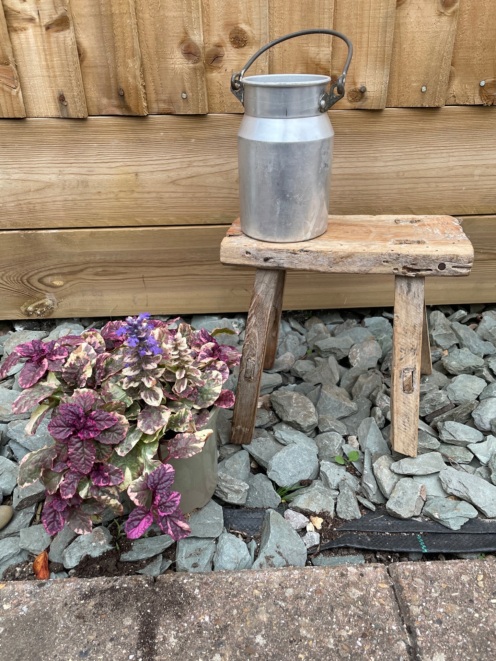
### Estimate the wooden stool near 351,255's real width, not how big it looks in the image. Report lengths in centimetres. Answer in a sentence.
The wooden stool near 351,255 is roughly 29.8 centimetres across.

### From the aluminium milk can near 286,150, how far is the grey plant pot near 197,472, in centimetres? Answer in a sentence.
The aluminium milk can near 286,150 and the grey plant pot near 197,472 are 37.5 centimetres apart.

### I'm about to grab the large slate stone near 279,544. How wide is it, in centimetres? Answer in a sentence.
The large slate stone near 279,544 measures 6.6 centimetres across.

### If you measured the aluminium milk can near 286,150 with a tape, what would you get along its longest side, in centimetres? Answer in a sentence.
The overall length of the aluminium milk can near 286,150 works out to 23.5 centimetres.

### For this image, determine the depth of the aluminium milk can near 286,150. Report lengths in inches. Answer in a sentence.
The estimated depth of the aluminium milk can near 286,150 from the camera is 31.7 inches.

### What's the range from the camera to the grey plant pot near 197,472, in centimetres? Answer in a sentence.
From the viewpoint of this photo, the grey plant pot near 197,472 is 83.0 centimetres away.

